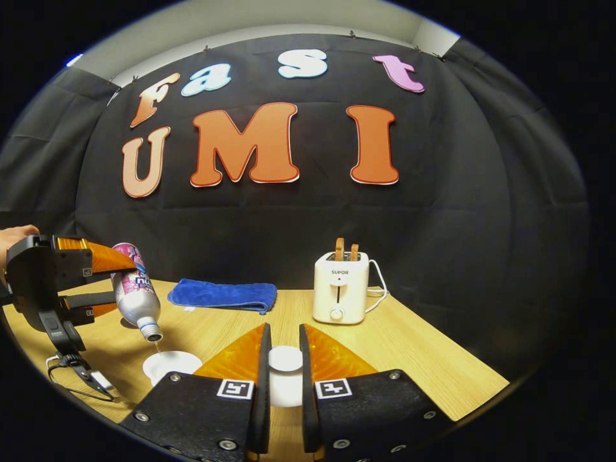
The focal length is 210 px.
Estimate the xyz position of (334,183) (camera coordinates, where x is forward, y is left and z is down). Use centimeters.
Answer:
(58.3, -8.0, -15.6)

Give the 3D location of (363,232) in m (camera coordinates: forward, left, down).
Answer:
(0.608, -0.170, 0.005)

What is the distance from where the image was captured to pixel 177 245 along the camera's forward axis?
0.612 metres

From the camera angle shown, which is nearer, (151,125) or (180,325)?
(180,325)

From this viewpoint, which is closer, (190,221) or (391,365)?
(391,365)

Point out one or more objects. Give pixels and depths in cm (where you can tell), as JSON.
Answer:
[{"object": "wooden table", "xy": [421, 360], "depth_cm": 24.1}, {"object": "cream toaster", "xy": [341, 289], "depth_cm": 41.1}, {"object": "folded blue cloth", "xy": [222, 294], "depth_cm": 54.7}, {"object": "teacup", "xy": [167, 364]}, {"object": "cable", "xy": [77, 391]}, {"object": "white lid", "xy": [286, 360]}]

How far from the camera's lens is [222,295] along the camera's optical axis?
542 mm

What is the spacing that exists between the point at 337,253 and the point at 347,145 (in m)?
0.360

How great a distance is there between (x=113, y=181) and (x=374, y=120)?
41.90 inches

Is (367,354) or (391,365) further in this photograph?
(367,354)

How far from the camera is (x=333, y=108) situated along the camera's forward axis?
0.536 m

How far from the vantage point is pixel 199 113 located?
0.536 meters

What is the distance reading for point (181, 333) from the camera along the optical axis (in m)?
0.328

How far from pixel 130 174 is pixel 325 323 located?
91.6 centimetres

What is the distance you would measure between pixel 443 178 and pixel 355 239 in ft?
1.266

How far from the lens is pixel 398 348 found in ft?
0.974

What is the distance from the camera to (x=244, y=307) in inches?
19.92

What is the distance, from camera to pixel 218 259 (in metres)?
0.627
